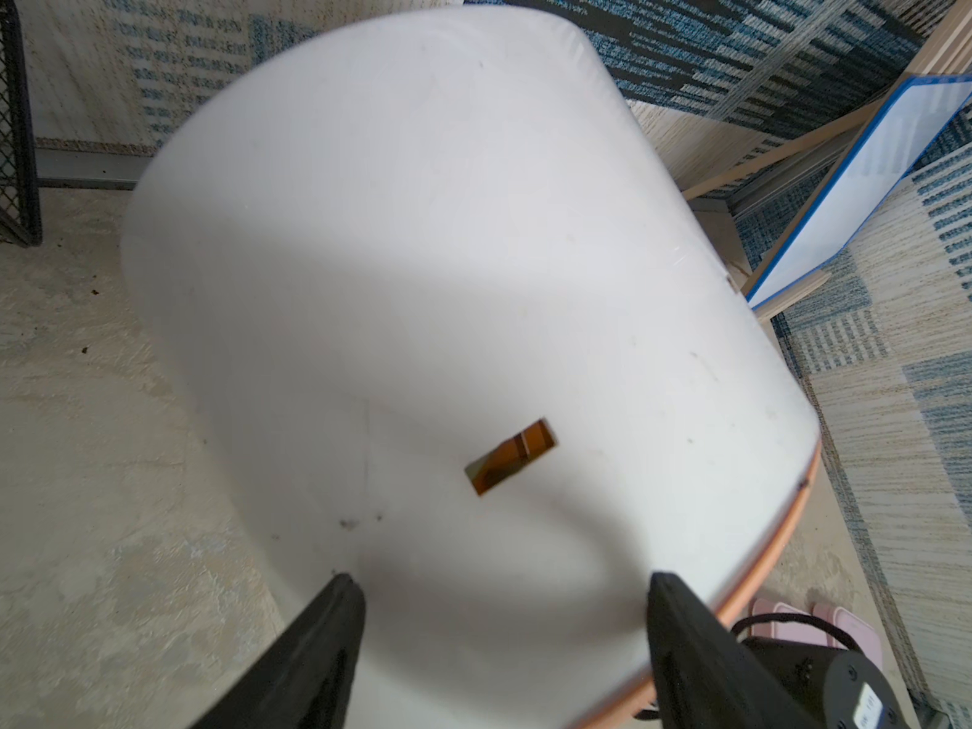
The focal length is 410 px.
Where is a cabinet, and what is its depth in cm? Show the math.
Location: (416, 256)
Endpoints: (316, 38), (643, 705)
Span in pixels = sqrt((643 - 316)^2 + (705 - 38)^2) = 743 px
Actual span ≈ 17.2 cm
Depth = focal length * actual span / span in pixels = 410 * 17.2 / 743 = 9.5 cm
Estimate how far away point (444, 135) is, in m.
0.108
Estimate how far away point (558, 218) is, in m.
0.112
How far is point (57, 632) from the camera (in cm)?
21.2
